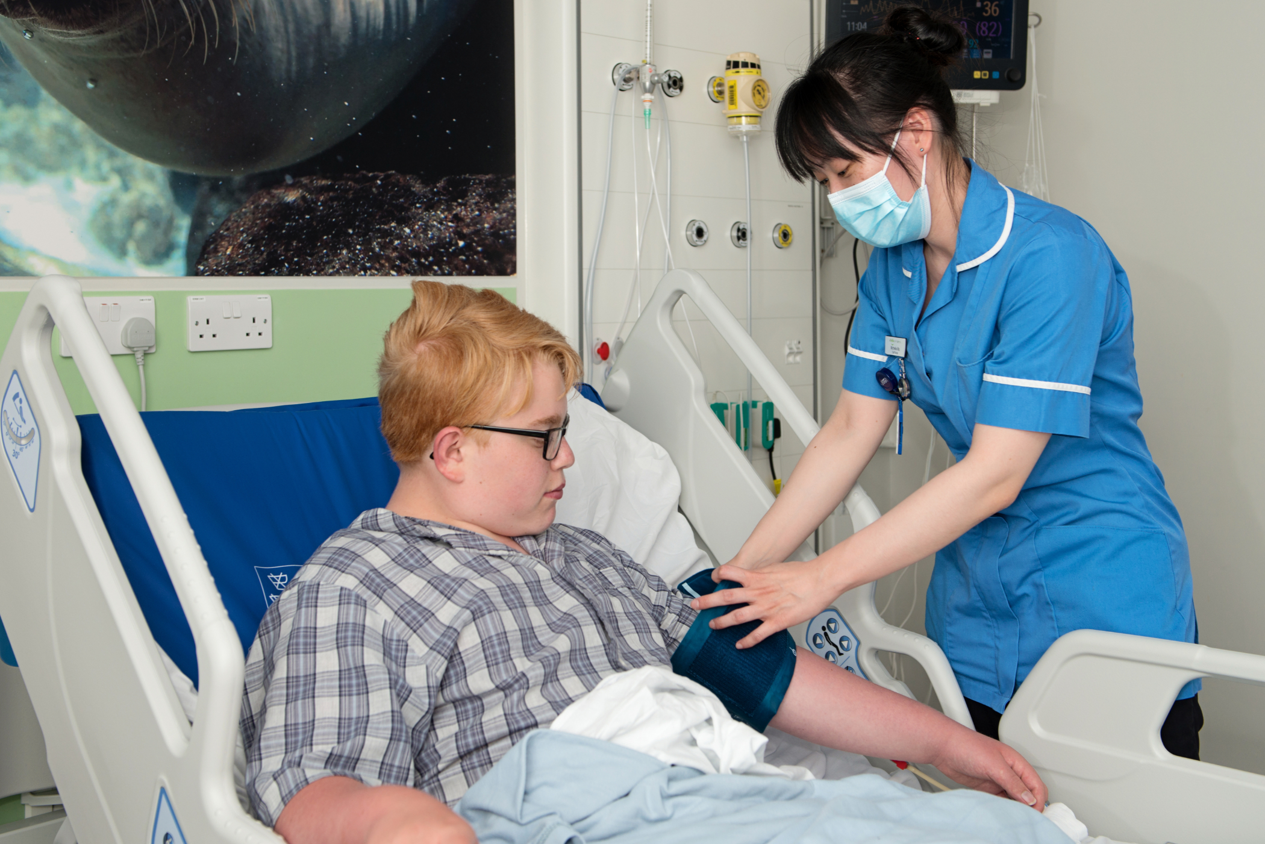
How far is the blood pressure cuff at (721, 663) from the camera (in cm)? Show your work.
Opposite edges: (677, 587), (792, 678)
Physical size ≈ 21.4 cm
Apparent size = √((792 - 677)² + (678 - 587)²) = 147 px
Focal length ≈ 990 px
Distance from the camera = focal length · physical size / apparent size = 990 · 21.4 / 147 = 144.1 cm
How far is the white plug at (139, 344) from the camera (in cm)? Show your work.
Opposite edges: (141, 316), (141, 410)
Physical size ≈ 19.0 cm
Apparent size = 410 - 316 = 94 px
Distance from the camera = focal length · physical size / apparent size = 990 · 19.0 / 94 = 200.1 cm
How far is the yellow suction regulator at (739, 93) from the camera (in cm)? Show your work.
Opposite edges: (739, 52), (739, 135)
Physical size ≈ 22.1 cm
Apparent size = 135 - 52 = 83 px
Distance from the camera = focal length · physical size / apparent size = 990 · 22.1 / 83 = 263.6 cm
